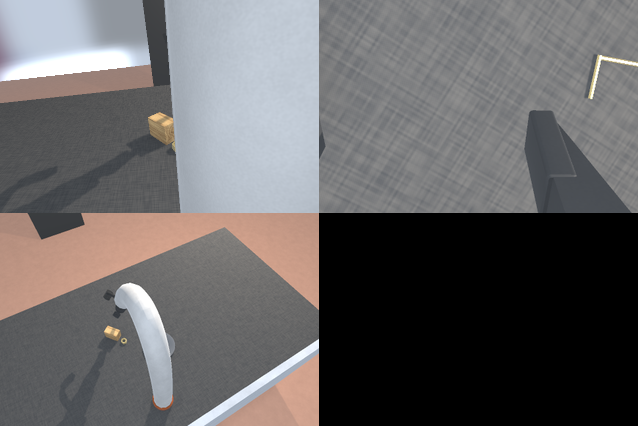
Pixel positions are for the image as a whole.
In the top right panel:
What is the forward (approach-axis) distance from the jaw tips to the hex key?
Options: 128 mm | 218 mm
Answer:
128 mm
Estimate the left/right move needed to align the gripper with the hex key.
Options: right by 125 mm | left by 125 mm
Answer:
right by 125 mm
